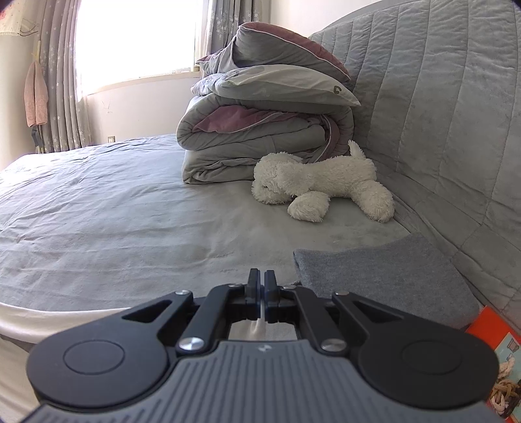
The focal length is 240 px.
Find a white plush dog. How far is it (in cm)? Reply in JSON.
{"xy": [319, 189], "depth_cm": 51.3}
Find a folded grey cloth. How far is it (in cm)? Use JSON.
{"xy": [384, 280], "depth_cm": 26.7}
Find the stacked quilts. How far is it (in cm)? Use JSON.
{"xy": [260, 130], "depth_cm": 64.8}
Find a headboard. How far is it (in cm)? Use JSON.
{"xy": [440, 114], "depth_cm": 39.1}
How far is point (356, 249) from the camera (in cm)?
32.7
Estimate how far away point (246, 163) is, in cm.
66.7
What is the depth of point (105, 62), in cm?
178.4
